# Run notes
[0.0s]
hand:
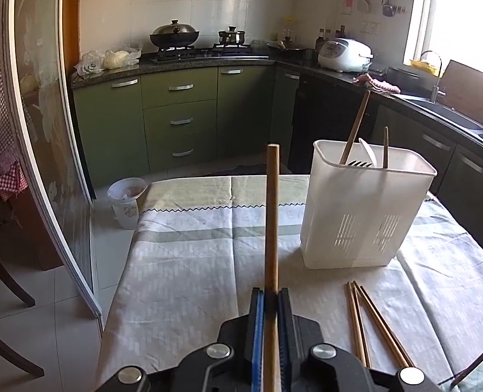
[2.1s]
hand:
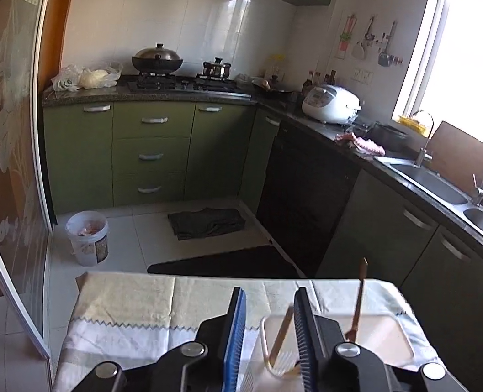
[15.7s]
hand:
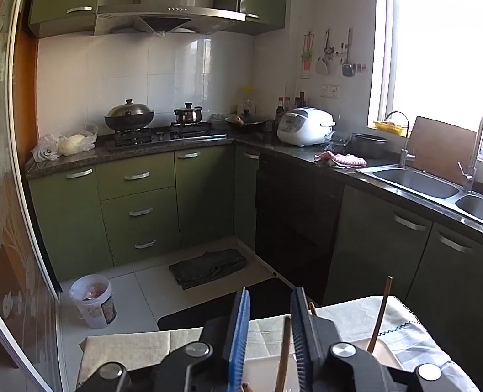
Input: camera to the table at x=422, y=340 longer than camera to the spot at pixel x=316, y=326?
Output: Yes
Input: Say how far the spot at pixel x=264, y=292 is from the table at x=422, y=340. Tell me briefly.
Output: Roughly 4.0 feet in a straight line.
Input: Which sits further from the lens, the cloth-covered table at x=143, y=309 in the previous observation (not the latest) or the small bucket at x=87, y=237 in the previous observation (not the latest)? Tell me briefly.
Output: The small bucket, I'd say.
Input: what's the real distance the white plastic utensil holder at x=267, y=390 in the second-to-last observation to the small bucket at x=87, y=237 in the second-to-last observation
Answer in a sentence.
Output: They're about 4.1 feet apart.
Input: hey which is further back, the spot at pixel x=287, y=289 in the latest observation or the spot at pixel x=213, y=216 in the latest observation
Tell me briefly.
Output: Probably the spot at pixel x=213, y=216 in the latest observation.
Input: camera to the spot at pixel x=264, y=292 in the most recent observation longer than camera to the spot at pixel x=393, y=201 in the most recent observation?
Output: Yes
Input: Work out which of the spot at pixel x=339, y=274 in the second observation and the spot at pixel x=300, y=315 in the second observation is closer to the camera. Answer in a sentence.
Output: The spot at pixel x=300, y=315 in the second observation is the nearer one.
